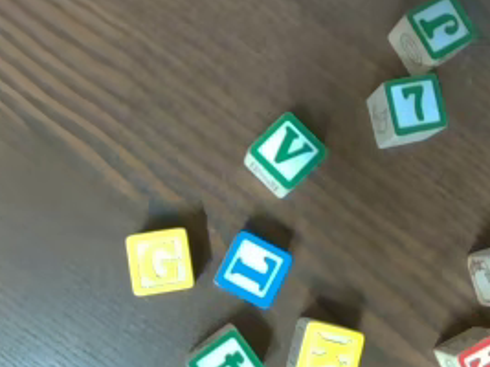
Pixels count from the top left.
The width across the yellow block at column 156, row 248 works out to 3cm.
